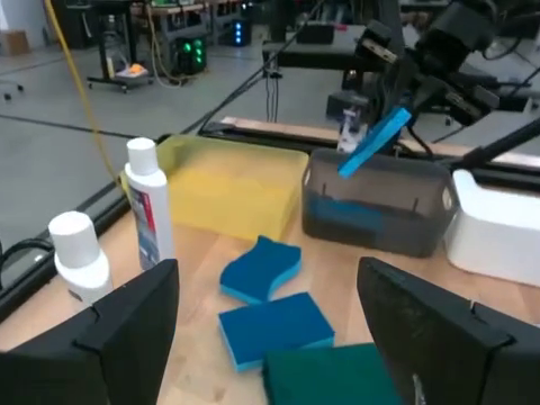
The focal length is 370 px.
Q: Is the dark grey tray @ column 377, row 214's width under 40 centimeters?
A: yes
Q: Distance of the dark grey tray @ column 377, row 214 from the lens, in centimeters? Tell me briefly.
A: The distance from the camera to the dark grey tray @ column 377, row 214 is 46.6 centimeters.
